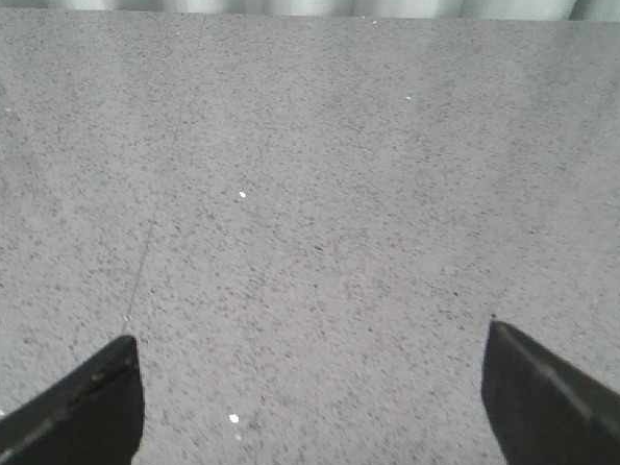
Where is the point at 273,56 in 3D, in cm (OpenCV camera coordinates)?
(-3.9, -18.9, 55.0)

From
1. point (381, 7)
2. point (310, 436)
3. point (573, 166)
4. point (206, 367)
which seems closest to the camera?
point (310, 436)

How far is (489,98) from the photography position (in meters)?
0.513

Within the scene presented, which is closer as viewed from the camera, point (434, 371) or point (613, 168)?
point (434, 371)

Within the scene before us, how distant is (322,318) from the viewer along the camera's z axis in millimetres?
332

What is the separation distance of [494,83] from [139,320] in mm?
418

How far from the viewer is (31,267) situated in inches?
13.74

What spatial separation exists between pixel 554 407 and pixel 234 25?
1.924 feet

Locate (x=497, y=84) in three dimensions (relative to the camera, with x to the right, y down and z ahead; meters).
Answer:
(0.192, -0.151, 0.530)

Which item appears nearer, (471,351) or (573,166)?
(471,351)

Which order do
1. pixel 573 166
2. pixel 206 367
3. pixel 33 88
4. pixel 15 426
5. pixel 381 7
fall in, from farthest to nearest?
pixel 381 7, pixel 33 88, pixel 573 166, pixel 206 367, pixel 15 426

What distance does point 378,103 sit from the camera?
1.638 feet

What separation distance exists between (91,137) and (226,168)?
0.411 ft

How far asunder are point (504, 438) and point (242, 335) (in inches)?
9.09

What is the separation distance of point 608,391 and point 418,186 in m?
0.346

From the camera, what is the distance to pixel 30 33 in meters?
0.559

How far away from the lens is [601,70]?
1.832ft

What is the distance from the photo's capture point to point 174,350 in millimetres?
312

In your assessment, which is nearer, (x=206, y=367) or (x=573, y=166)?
(x=206, y=367)

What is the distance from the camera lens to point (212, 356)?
0.310 meters

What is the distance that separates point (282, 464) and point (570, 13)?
64.6cm

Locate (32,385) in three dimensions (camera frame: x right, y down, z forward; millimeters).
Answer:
(-158, 87, 294)

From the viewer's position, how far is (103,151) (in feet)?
1.419
